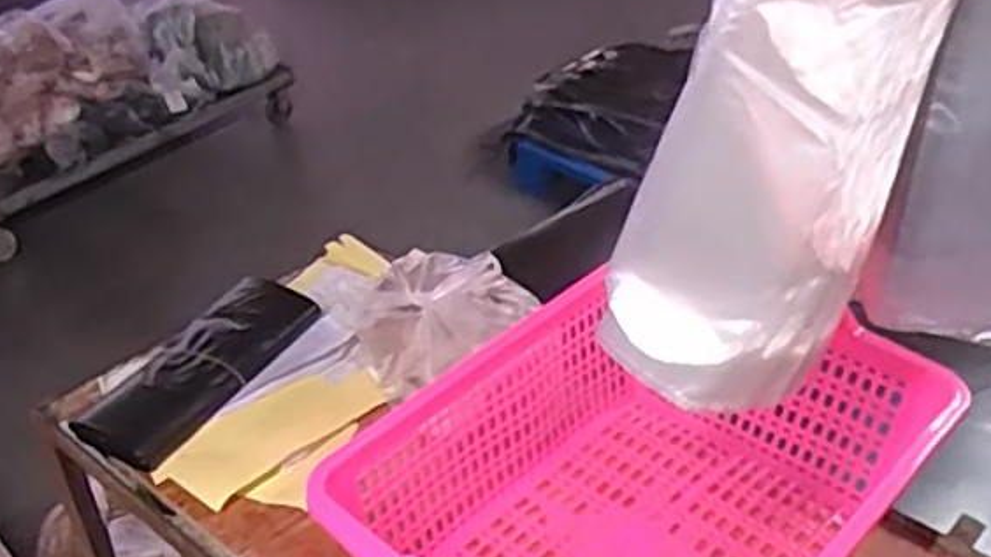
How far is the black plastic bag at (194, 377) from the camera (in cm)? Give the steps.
Opposite edges: (102, 454), (300, 293)
True size ~ 30.0 cm
Size in pixels = sqrt((300 - 102)**2 + (454 - 293)**2) = 255 px
Focal length ~ 990 px
Depth = focal length * true size / size in pixels = 990 * 30.0 / 255 = 116.5 cm
